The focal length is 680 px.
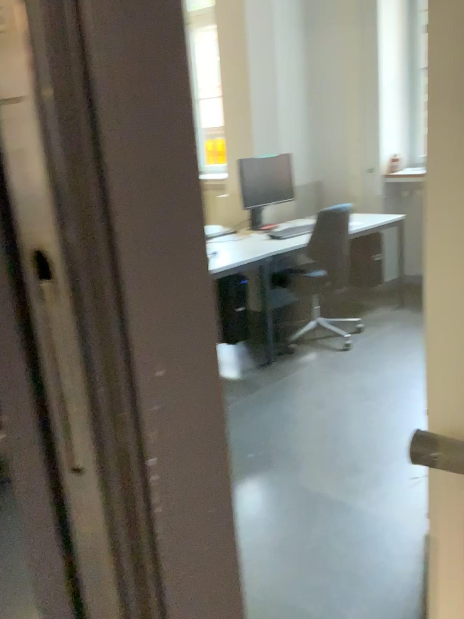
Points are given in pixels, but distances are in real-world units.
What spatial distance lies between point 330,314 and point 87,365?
2.25m

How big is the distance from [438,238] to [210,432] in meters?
0.94

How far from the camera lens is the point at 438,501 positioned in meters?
1.29

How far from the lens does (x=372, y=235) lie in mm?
2324

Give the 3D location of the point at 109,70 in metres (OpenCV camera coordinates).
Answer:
(-0.05, -0.10, 0.27)

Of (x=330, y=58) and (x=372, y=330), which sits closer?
(x=330, y=58)

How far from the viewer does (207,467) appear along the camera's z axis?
343 millimetres

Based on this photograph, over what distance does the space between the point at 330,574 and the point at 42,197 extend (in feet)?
7.50

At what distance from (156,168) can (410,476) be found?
96.4 inches

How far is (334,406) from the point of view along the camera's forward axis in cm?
262

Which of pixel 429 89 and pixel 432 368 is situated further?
pixel 432 368

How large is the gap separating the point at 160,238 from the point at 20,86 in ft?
0.28

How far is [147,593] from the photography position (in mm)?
338

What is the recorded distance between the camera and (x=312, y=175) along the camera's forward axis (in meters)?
2.42

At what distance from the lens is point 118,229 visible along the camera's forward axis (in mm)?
286

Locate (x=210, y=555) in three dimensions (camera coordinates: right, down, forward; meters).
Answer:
(-0.01, 0.13, 0.35)

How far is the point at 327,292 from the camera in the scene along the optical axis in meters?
2.50

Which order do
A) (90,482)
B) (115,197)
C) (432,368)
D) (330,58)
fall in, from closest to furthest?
(115,197) < (90,482) < (432,368) < (330,58)

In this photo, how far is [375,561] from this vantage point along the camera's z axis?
2.35 m

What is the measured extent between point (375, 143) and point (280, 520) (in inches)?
58.6

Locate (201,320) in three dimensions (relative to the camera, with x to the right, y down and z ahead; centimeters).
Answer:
(-1, 1, 33)

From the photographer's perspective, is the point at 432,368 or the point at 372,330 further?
the point at 372,330

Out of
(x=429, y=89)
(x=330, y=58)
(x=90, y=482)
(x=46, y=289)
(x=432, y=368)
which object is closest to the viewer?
(x=46, y=289)
